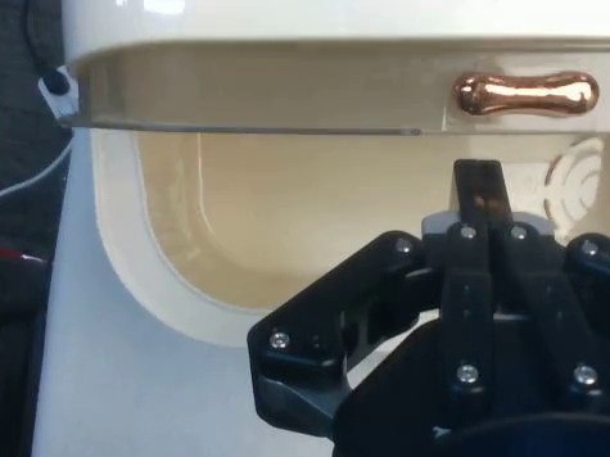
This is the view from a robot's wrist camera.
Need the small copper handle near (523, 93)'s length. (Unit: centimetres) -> Approximately 5 centimeters.
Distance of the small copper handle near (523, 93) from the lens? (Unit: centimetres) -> Roughly 25 centimeters from the viewpoint.
